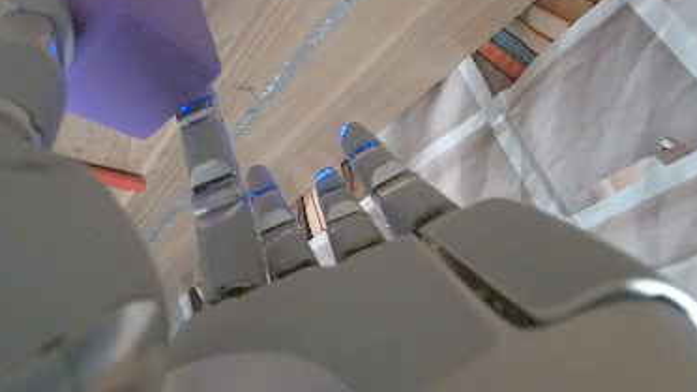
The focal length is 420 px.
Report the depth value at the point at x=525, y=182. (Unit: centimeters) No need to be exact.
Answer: The depth is 51 cm.
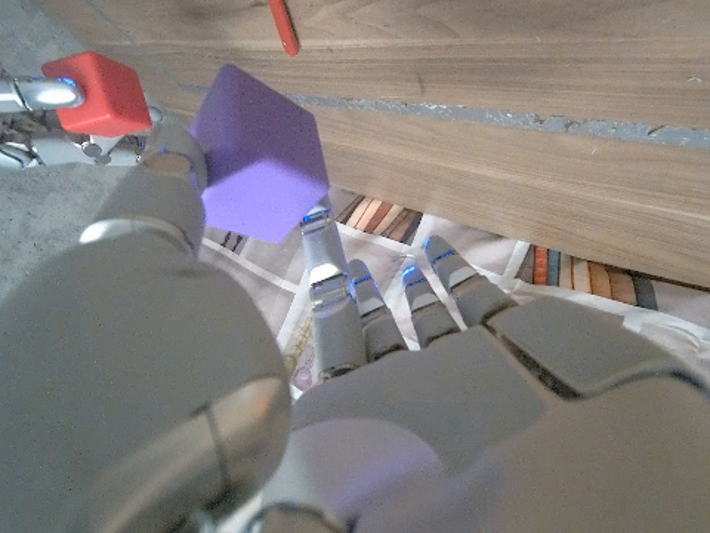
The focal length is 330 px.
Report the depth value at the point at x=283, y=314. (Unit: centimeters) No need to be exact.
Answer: The depth is 72 cm.
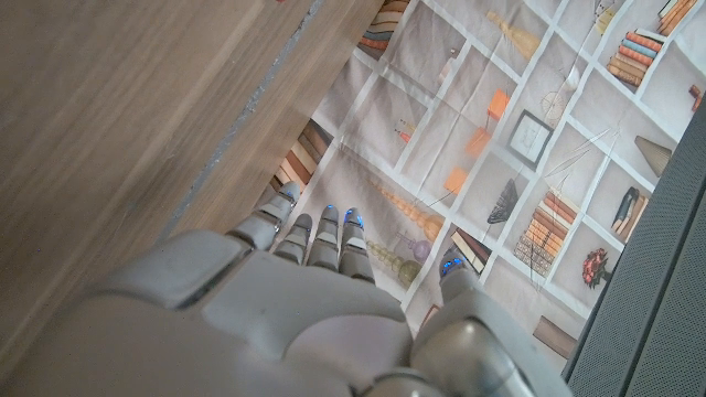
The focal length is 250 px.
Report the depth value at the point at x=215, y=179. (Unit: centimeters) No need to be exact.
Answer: The depth is 29 cm.
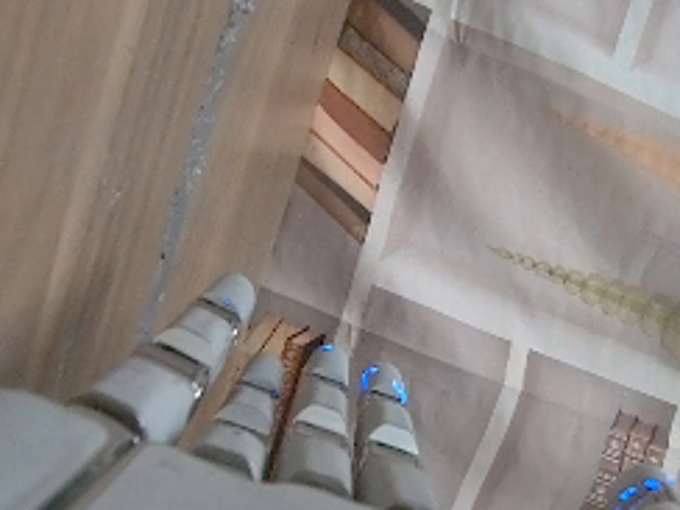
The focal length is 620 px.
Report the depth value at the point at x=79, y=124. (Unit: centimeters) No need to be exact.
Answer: The depth is 17 cm.
